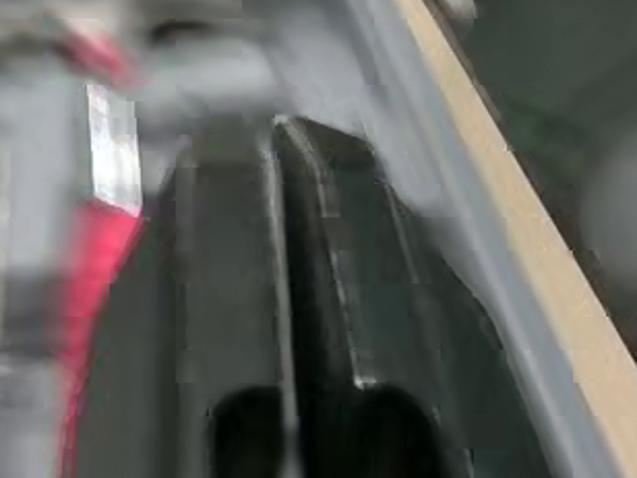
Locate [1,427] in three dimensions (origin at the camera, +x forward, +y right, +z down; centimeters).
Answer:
(15.3, -6.1, 3.6)

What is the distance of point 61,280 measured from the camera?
16.9 centimetres

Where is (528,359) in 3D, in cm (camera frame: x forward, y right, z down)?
(17.2, 4.3, 2.4)

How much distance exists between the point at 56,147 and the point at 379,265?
13.4 centimetres

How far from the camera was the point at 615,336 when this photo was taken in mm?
193

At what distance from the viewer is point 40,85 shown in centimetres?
18.9

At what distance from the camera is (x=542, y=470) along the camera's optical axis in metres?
0.066

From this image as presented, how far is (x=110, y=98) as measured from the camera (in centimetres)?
18.8

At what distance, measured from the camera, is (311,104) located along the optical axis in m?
0.194

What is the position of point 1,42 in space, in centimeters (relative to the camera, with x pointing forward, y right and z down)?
(19.4, -8.0, -4.9)

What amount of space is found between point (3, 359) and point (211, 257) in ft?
0.365

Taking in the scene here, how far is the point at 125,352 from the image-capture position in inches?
2.43

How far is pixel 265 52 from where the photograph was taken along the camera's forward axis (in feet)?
0.665

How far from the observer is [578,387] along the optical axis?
0.169 m
